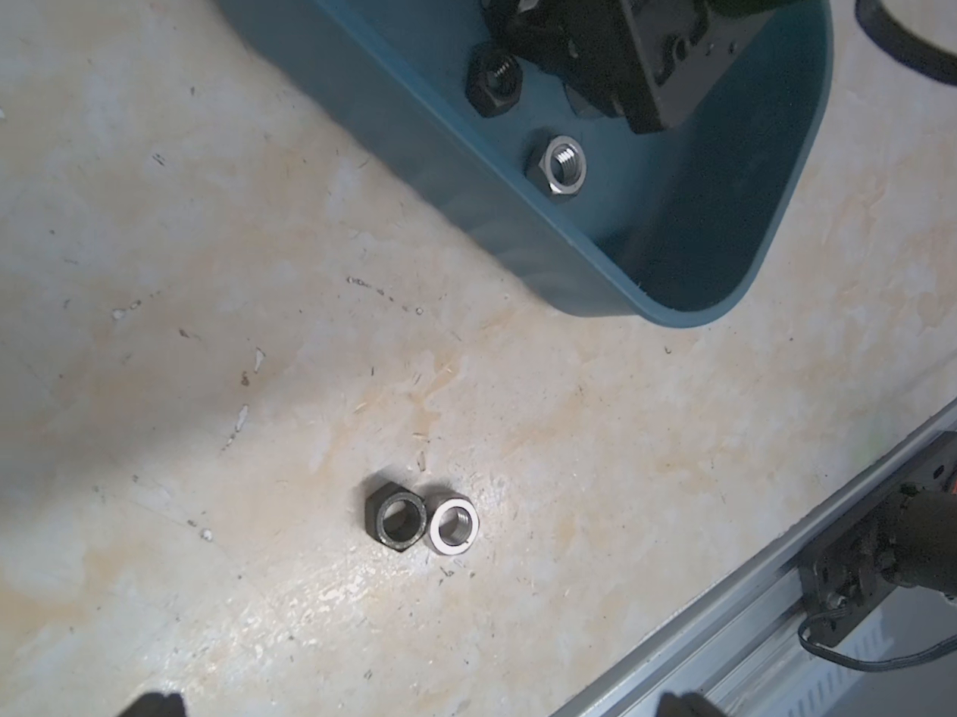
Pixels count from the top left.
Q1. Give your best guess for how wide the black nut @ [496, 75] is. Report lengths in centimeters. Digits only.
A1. 2.4

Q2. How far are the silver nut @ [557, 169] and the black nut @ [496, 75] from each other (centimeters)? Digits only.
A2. 4.8

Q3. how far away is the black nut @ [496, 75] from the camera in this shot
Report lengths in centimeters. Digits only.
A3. 20.9

